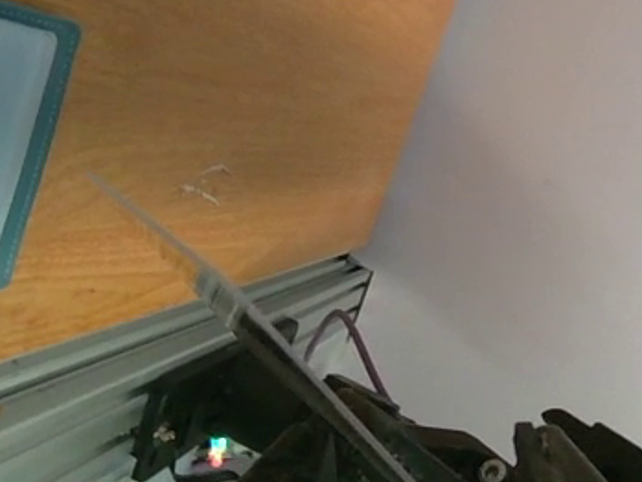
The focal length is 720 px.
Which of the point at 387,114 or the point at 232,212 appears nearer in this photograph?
the point at 232,212

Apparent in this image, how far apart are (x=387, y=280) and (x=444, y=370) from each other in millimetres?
119

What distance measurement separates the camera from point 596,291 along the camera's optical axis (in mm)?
719

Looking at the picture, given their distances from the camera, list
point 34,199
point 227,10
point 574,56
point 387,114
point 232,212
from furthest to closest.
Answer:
point 574,56 → point 387,114 → point 232,212 → point 227,10 → point 34,199

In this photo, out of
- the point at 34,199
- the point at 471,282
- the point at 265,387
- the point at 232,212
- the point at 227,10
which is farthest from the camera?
the point at 471,282

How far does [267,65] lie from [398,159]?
369 mm

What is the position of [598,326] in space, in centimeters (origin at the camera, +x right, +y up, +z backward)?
(28.9, -9.0, -72.2)

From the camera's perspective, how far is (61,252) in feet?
1.065

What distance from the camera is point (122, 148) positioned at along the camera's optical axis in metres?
0.330

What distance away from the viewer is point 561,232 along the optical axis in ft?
2.381

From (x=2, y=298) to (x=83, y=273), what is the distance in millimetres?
44

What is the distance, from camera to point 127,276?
379 millimetres

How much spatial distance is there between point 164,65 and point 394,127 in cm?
38.9

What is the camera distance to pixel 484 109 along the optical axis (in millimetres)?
739

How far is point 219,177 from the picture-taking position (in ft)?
1.380

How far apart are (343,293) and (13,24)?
536 mm

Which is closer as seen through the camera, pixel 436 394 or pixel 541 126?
pixel 541 126

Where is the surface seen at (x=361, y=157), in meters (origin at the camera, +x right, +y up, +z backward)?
(0.037, 0.075, -0.641)

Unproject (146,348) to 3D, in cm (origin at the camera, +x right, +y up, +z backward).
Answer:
(-9.9, -6.2, -43.5)

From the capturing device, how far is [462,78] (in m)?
0.743

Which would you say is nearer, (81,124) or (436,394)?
(81,124)

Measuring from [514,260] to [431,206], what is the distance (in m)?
0.106

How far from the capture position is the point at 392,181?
0.778 metres
